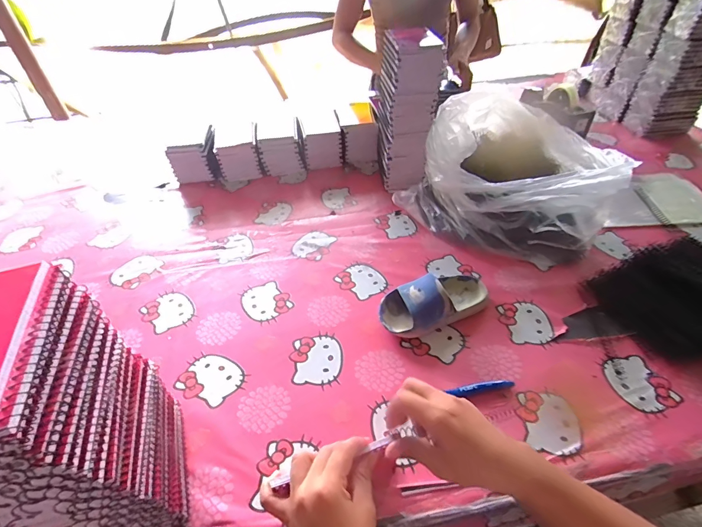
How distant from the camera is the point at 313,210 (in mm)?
797

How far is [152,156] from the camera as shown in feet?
3.16

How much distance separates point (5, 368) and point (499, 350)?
52.5cm

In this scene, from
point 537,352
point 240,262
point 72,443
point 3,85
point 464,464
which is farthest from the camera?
point 3,85

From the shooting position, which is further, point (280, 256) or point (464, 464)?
point (280, 256)

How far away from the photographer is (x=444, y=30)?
1353 millimetres

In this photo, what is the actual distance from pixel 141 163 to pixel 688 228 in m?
1.21

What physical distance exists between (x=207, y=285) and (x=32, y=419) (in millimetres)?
429

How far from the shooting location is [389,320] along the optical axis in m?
0.57

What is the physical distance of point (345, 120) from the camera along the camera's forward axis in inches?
60.22

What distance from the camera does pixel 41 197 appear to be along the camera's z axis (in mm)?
860

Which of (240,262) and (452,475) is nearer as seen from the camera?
(452,475)

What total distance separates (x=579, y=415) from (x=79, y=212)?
0.99m

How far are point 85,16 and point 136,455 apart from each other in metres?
1.90

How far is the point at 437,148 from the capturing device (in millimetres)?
679

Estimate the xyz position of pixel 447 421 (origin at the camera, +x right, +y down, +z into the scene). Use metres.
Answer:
(0.085, 0.140, 0.329)

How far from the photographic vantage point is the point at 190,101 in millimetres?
1853

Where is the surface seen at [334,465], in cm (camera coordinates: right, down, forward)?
(-1.4, 17.7, 32.6)

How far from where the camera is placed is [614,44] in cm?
109.6

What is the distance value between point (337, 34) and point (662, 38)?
0.92m

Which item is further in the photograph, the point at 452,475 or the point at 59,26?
the point at 59,26

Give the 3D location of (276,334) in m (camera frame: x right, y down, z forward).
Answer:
(-0.114, 0.108, 0.568)

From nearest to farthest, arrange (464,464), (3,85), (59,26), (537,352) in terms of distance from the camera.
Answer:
(464,464) → (537,352) → (59,26) → (3,85)
